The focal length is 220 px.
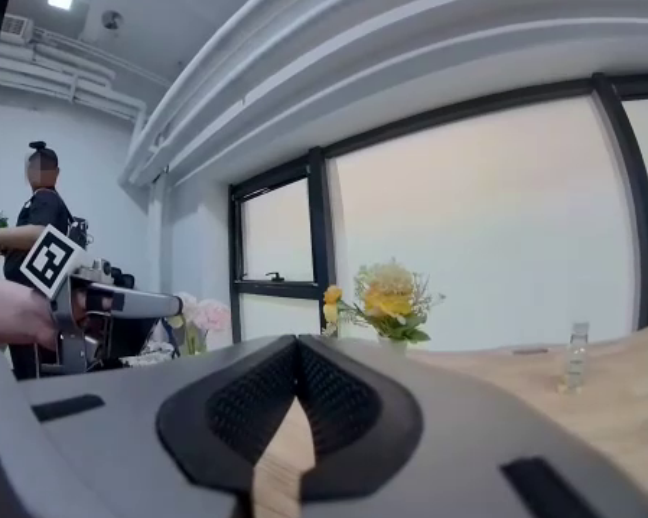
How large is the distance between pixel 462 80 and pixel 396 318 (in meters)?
1.05

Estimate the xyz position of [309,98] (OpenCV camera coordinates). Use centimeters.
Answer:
(-5.7, -86.9, 99.9)

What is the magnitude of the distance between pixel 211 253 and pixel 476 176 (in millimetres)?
1830

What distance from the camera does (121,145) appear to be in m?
1.57

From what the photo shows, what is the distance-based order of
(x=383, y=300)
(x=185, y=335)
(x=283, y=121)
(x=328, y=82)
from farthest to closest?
(x=283, y=121), (x=328, y=82), (x=383, y=300), (x=185, y=335)

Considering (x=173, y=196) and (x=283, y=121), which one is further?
(x=173, y=196)

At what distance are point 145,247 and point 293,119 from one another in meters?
2.00

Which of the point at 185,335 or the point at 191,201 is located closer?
the point at 185,335

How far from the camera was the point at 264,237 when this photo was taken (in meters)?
1.61

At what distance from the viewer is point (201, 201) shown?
1.55 metres

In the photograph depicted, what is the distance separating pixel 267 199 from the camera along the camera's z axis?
5.206ft

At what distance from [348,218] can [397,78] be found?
0.77m

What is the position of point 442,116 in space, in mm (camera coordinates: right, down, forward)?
(624, -698, 916)

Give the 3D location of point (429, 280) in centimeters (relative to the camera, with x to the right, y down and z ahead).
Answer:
(52.1, 11.3, 105.2)

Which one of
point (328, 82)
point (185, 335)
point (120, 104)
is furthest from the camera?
point (120, 104)

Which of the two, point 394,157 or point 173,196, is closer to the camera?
point 394,157

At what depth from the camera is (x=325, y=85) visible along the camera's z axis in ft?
3.09

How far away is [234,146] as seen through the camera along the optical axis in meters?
1.34

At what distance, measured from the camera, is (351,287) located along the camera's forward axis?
4.189 ft

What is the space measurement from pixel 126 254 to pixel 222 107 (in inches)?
70.46

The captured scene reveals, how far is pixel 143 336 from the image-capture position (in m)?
0.21

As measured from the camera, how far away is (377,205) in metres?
1.19

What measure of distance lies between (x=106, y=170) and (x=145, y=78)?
1153 mm
